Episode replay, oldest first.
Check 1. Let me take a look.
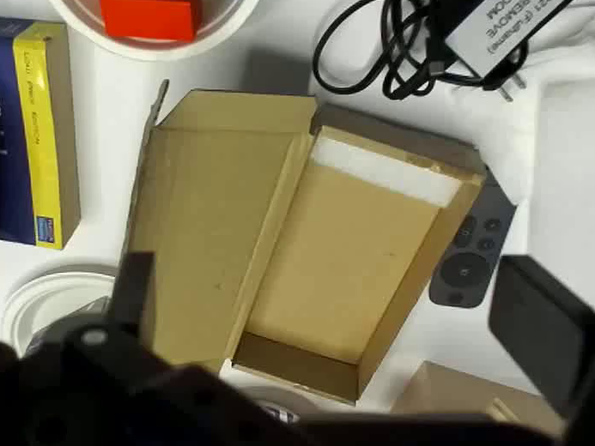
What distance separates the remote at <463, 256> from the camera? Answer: 55.3 cm.
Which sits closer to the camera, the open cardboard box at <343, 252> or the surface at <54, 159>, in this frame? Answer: The surface at <54, 159>.
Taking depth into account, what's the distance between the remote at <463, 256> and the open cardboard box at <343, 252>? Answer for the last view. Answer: 9.7 cm.
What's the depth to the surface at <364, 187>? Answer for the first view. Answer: 51.9 cm.
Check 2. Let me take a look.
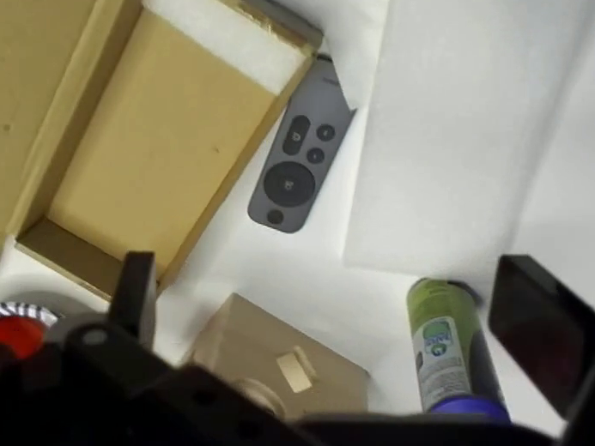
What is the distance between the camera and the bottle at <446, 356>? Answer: 43.9 cm.
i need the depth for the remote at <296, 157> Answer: 46.9 cm.
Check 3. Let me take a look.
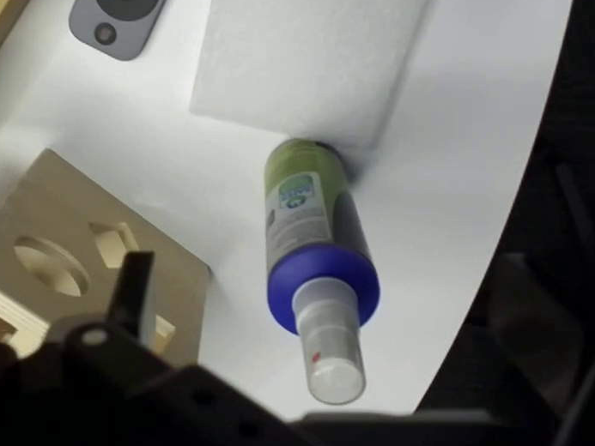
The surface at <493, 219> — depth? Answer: 43.8 cm.
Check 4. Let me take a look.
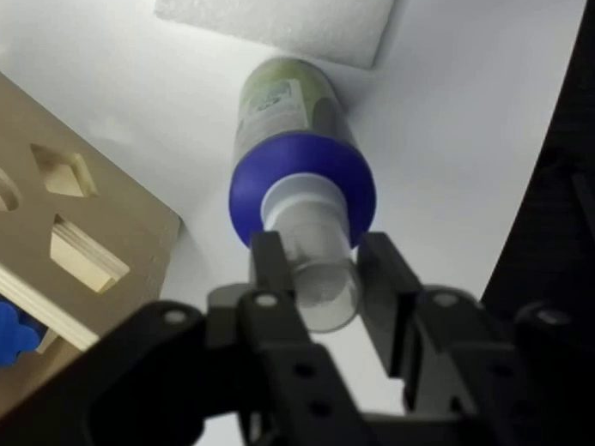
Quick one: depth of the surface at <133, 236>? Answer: 31.2 cm.
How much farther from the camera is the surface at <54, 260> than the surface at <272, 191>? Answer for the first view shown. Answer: 10.7 cm.
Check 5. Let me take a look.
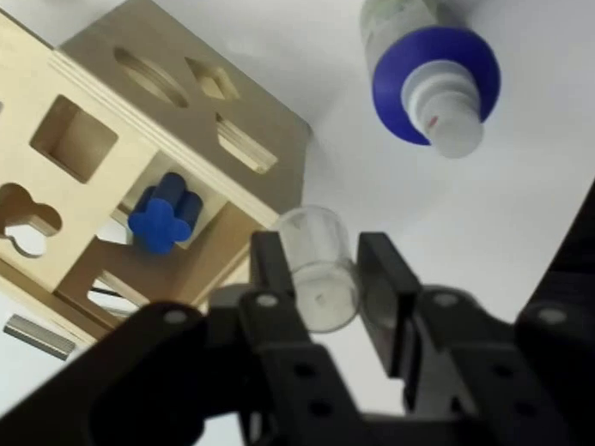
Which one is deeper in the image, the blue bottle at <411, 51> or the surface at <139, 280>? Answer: The surface at <139, 280>.
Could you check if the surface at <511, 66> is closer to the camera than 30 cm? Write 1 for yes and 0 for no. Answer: 0
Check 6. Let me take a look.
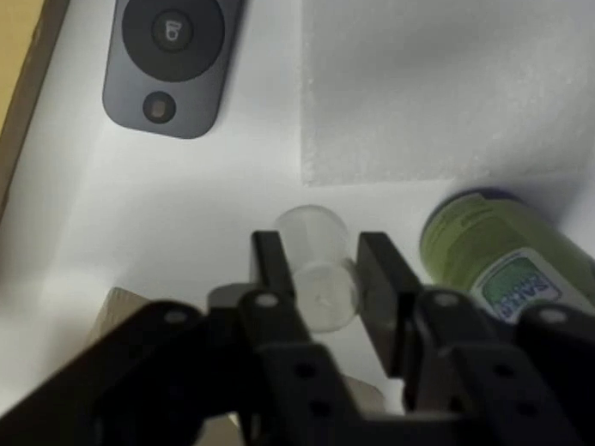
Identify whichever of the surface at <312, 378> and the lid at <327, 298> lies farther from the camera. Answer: The lid at <327, 298>.
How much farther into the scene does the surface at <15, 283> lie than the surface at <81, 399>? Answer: 17.7 cm.
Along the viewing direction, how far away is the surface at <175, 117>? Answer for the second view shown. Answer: 46.0 cm.
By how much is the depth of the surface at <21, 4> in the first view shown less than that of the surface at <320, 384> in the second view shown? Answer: 8.4 cm.
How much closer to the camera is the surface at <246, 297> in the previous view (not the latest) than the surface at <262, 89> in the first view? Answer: 34.2 cm.
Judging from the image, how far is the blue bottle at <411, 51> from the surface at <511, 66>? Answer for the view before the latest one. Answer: 16.5 cm.
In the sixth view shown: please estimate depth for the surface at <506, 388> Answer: 10.0 cm.
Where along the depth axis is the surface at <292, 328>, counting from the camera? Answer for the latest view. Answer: 12.0 cm.
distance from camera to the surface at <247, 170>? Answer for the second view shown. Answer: 48.2 cm.
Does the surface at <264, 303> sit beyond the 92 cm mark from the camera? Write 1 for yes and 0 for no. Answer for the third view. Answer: 0
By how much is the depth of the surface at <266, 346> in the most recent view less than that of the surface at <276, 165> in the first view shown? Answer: 35.3 cm.
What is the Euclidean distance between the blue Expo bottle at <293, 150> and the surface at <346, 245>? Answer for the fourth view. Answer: 4.5 cm.
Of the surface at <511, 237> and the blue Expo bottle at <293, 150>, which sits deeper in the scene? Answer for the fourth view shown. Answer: The surface at <511, 237>.
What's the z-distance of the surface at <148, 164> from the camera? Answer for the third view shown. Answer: 40.0 cm.
